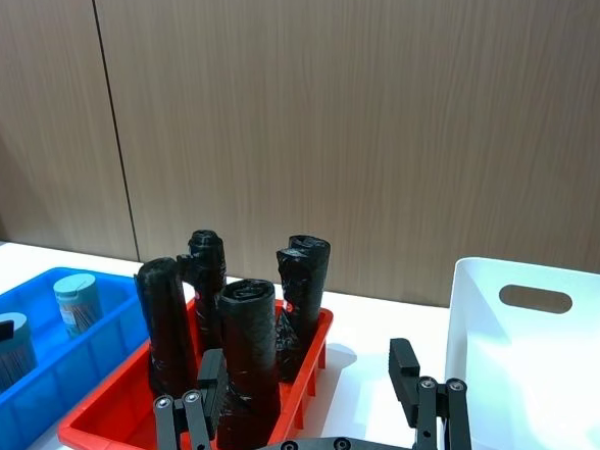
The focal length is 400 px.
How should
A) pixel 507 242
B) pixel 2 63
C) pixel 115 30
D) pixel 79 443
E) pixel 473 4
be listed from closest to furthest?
pixel 79 443 → pixel 473 4 → pixel 507 242 → pixel 115 30 → pixel 2 63

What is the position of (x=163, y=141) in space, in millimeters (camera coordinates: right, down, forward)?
(-223, -137, 657)

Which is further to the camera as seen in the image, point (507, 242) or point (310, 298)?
point (507, 242)

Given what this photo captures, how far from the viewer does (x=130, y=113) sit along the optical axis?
0.658 metres

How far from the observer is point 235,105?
60.0 centimetres

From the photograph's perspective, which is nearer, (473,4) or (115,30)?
(473,4)

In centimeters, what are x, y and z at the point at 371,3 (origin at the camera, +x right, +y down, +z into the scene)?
(8.9, -27.5, 50.0)

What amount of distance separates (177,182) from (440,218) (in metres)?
0.424

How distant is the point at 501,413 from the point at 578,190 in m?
0.290

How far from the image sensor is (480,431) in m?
0.406

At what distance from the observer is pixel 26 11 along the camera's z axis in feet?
2.123

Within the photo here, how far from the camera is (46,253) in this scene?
0.803 m

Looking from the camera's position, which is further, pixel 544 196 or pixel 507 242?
pixel 507 242

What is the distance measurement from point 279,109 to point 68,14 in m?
0.373

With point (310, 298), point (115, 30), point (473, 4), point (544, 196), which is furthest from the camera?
point (115, 30)

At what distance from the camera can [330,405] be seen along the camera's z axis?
1.416 ft

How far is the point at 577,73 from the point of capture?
46.2 cm

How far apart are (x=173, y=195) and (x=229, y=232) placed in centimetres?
11.5

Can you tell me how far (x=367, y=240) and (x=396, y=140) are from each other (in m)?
0.155

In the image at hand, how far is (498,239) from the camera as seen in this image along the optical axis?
1.810ft

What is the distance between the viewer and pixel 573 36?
451 millimetres

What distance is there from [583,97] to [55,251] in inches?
36.09

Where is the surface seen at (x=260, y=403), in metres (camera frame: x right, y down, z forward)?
(-0.035, 0.160, 0.357)
